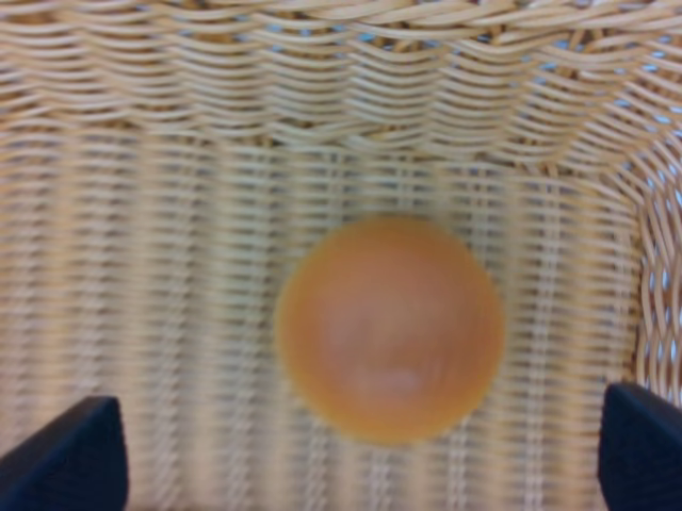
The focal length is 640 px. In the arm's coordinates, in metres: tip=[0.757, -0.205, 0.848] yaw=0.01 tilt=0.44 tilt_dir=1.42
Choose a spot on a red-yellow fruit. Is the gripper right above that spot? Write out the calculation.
Red-yellow fruit: at (389, 327)
Going straight down, the gripper lands at: (339, 377)
Gap right in the image ≈ 0.012 m
Gap up in the image ≈ 0.014 m
Image right, in the arm's axes = (cos(yaw), sin(yaw)) = (cos(0.01), sin(0.01)) = (1.000, 0.010)
Image up, in the arm's axes = (-sin(yaw), cos(yaw)) = (-0.010, 1.000)
Move = gap right × image right + gap up × image up = 0.012 × (1.000, 0.010) + 0.014 × (-0.010, 1.000) = (0.012, 0.014) m
New position = tip + move = (0.757, -0.205) + (0.012, 0.014) = (0.769, -0.191) m
Distance to move = √(0.012² + 0.014²) = 0.018 m
Lined up (within 0.02 m)? 0.018 < 0.02, so yes
